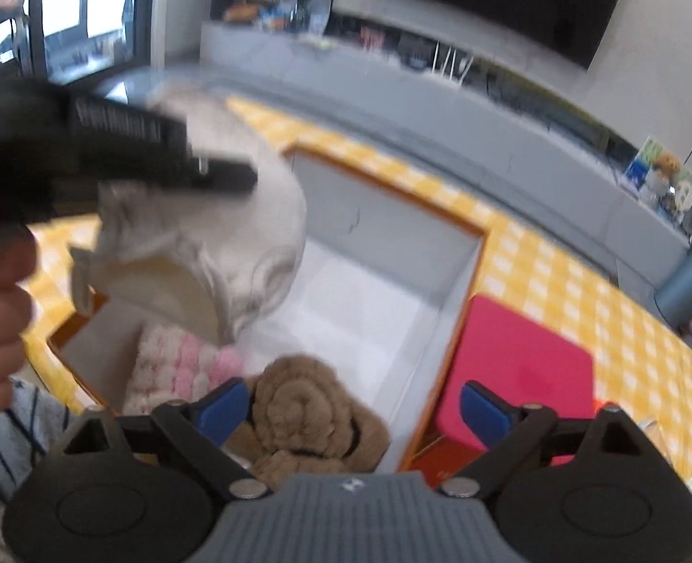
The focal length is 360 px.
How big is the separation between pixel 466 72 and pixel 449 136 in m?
0.374

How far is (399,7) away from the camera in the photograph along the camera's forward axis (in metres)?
1.493

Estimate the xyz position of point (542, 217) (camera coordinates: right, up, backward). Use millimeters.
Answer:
(876, 295, -1425)

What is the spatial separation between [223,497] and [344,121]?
1766 millimetres

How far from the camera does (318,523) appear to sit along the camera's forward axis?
4.7cm

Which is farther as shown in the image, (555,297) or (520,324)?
(555,297)

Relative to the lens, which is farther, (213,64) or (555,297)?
(213,64)

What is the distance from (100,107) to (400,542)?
0.457 feet

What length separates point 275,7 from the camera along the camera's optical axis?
174.9cm

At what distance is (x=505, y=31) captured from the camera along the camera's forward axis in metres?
1.306

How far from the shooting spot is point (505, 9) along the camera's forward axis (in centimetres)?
117.0

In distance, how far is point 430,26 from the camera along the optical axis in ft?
4.879

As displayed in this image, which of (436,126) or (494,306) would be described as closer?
(494,306)

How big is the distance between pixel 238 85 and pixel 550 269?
192.1cm

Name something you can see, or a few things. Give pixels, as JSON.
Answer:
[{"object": "rolled brown towel", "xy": [302, 422]}]

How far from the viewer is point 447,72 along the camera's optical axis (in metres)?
1.547

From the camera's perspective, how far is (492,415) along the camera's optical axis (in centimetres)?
10.1

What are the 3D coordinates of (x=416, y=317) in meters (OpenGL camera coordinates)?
(0.071, -0.037, -0.360)
